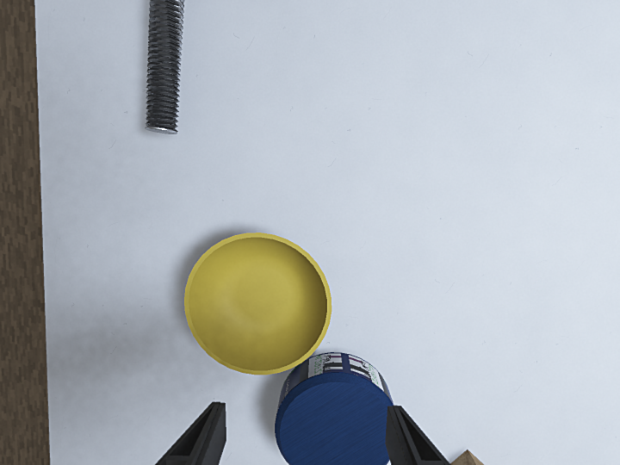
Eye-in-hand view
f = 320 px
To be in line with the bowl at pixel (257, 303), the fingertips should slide 37 mm to the left.
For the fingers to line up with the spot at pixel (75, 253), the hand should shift 174 mm to the left.
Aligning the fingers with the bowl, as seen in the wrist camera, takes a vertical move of 1 mm up.
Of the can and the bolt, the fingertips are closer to the can.
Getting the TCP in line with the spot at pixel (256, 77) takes 36 mm to the left and 160 mm up.
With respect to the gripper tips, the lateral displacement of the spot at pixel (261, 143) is 33 mm to the left.
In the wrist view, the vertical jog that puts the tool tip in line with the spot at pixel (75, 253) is 37 mm up.
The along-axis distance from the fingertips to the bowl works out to 116 mm.
